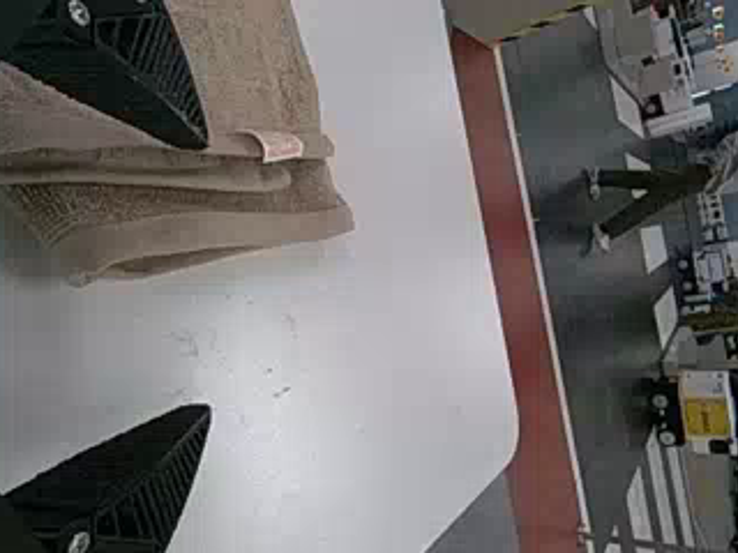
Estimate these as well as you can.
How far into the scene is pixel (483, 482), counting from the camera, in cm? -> ~40.1 centimeters
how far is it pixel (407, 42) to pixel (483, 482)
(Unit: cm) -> ~37.0 centimeters
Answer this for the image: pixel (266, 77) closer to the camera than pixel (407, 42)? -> Yes
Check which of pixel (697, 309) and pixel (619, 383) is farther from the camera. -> Pixel (697, 309)
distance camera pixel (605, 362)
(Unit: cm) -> ~374.8 centimeters
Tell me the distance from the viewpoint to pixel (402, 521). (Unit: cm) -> ~32.0 centimeters
